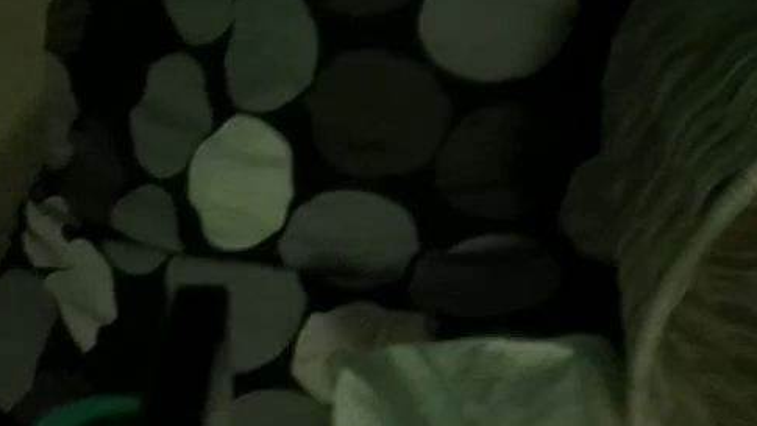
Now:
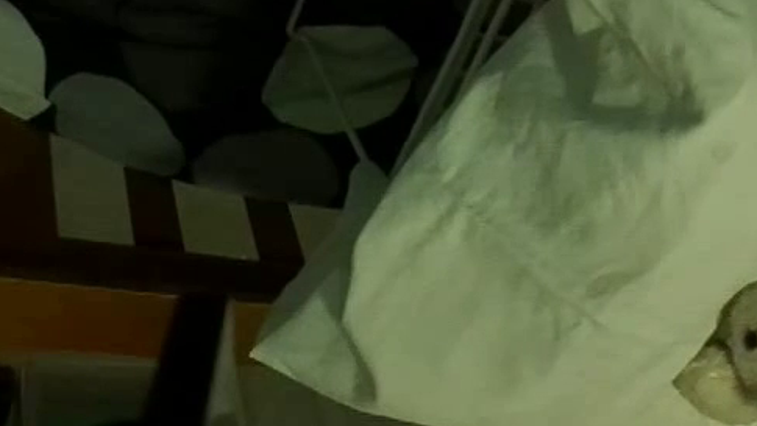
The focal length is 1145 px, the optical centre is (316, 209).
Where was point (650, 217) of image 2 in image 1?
out of view
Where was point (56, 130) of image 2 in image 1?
out of view
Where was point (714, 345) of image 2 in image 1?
out of view
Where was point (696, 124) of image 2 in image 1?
out of view
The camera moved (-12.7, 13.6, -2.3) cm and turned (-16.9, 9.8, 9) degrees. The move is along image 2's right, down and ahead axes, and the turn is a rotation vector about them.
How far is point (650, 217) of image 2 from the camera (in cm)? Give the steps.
Same point in image 1: out of view, so can't triangulate
Depth ~ 47.5 cm
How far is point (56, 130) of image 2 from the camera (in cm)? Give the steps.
Same point in image 1: out of view, so can't triangulate
Depth ~ 86.2 cm
